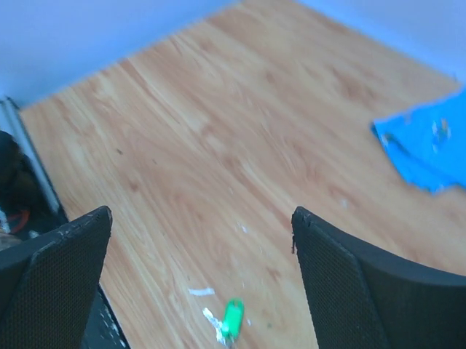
Please report the distance between the fingertips and the green-tagged key. Measure in mm. Answer in JSON.
Answer:
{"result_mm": 294}
